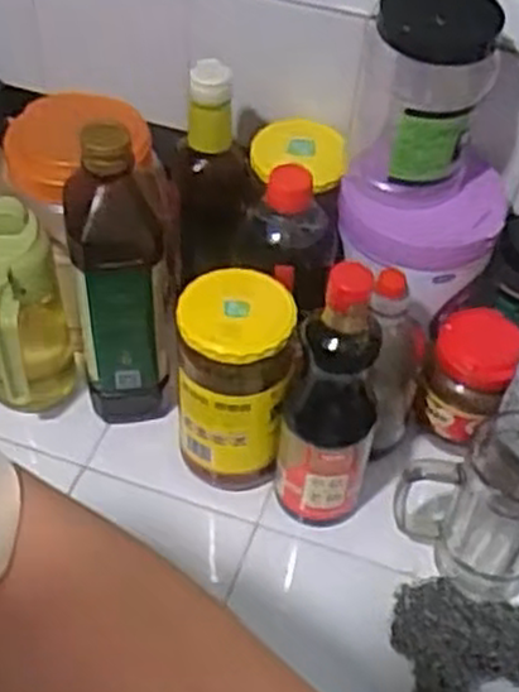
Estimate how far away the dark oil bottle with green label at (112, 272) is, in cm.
71.8
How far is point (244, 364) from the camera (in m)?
0.67
